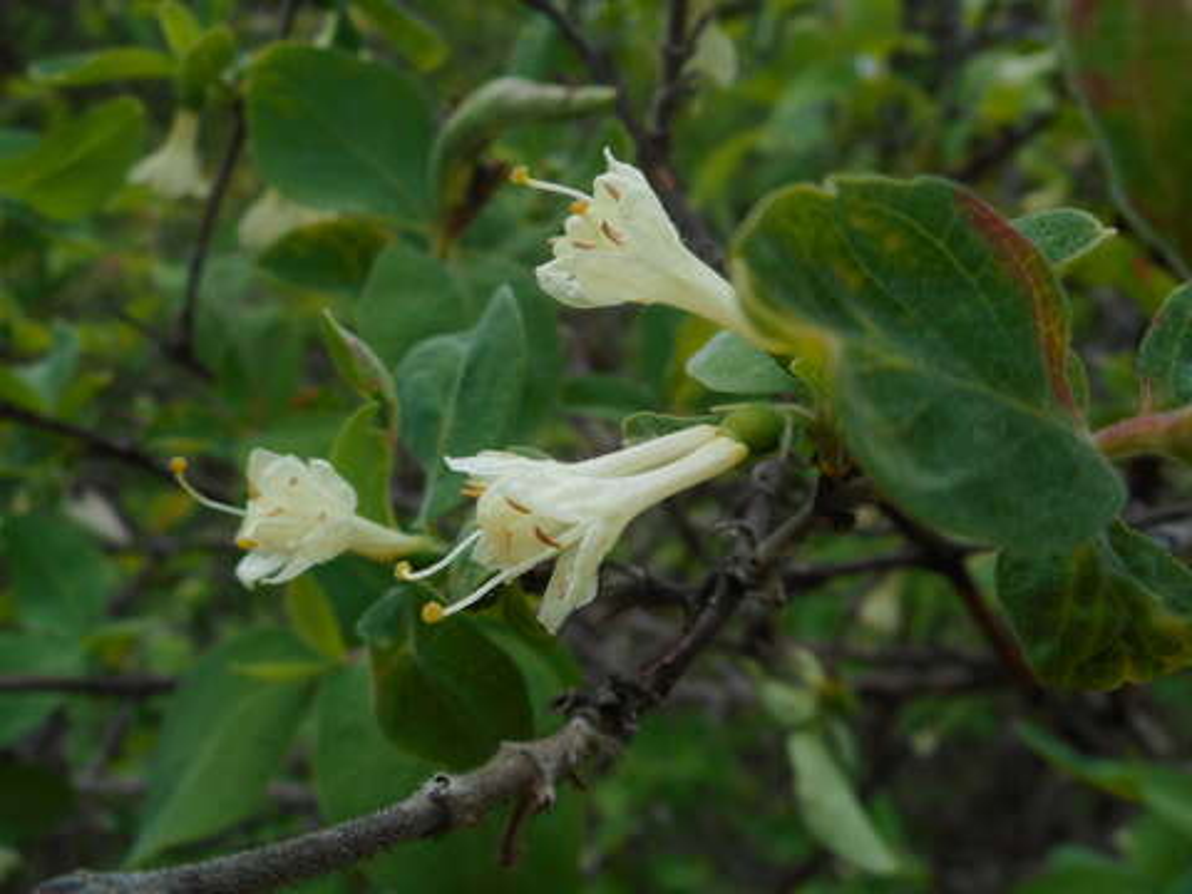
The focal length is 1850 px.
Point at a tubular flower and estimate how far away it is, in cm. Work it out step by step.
Location: (572, 512)
Endpoints: (406, 577), (733, 438)
Apparent size = √((733 − 406)² + (577 − 438)²) = 355 px
True size ≈ 1.5 cm
Distance from the camera = focal length × true size ÷ apparent size = 1850 × 1.5 ÷ 355 = 7.8 cm
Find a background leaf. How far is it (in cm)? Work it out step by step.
Location: (219, 743)
Endpoints: (142, 862), (281, 632)
Apparent size = √((281 − 142)² + (862 − 632)²) = 269 px
True size ≈ 1.7 cm
Distance from the camera = focal length × true size ÷ apparent size = 1850 × 1.7 ÷ 269 = 11.7 cm
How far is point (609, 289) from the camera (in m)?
0.085
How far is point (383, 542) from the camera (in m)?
0.089
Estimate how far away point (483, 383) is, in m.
0.093
